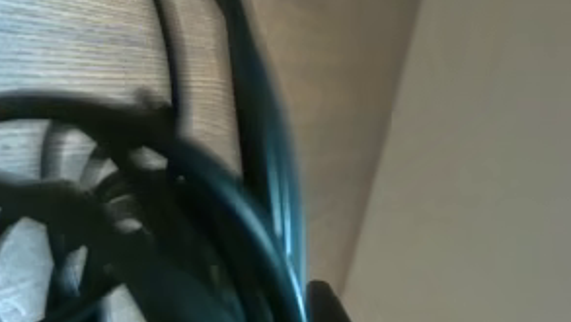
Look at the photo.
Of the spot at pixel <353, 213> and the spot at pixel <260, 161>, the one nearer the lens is the spot at pixel <260, 161>.
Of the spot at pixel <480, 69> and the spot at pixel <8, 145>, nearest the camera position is the spot at pixel <8, 145>.
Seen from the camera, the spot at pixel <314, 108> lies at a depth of 0.565 m.
